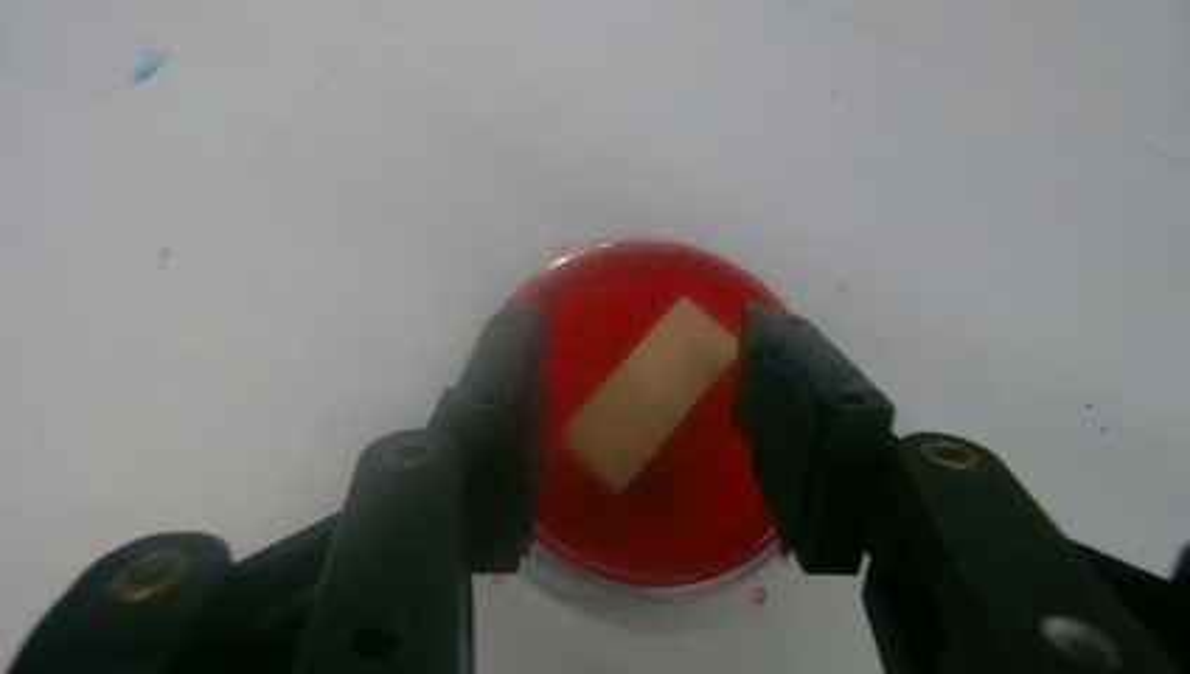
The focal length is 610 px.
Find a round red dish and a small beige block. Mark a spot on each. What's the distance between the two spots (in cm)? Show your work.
Round red dish: pixel (666, 534), depth ≈ 12.3 cm
Small beige block: pixel (632, 411), depth ≈ 10.7 cm
Difference in the image plane ≈ 2.8 cm
Depth difference = 12.3 − 10.7 = 1.6 cm
Distance = √(difference in the image plane² + depth difference²) = √(2.8² + 1.6²) = 3.2 cm
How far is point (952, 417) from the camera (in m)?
0.150
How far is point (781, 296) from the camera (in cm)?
15.9
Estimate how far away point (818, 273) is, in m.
0.160
